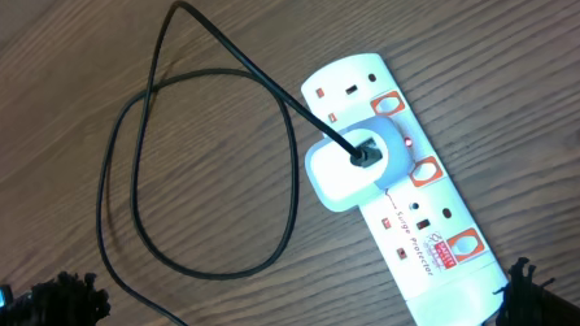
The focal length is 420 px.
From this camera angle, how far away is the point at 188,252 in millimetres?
389

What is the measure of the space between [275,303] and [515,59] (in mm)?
263

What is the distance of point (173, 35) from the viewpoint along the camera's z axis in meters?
0.41

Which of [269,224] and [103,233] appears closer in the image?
[269,224]

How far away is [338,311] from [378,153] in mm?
138

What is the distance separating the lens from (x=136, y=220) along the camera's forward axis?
0.41 metres

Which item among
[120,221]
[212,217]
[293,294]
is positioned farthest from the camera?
[120,221]

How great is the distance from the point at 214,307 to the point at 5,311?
1.041ft

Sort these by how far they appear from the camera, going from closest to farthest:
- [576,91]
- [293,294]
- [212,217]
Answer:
[576,91], [293,294], [212,217]

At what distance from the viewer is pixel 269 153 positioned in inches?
14.31

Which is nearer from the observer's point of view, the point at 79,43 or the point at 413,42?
the point at 413,42

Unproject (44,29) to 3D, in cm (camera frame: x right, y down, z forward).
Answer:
(-28.8, -15.7, 49.1)

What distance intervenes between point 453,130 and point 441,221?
2.75 inches

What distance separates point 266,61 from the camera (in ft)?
1.22

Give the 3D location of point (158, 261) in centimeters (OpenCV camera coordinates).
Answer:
(-12.3, 9.2, 40.1)

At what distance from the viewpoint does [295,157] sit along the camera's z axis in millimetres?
353

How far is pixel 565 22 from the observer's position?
0.28 m

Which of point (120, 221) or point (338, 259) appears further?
point (120, 221)

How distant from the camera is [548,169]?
27.9 cm

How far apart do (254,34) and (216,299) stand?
237 mm

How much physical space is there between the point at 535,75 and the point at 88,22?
442 millimetres

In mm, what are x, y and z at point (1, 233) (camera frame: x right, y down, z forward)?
(-331, 80, 492)

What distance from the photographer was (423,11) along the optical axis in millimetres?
319
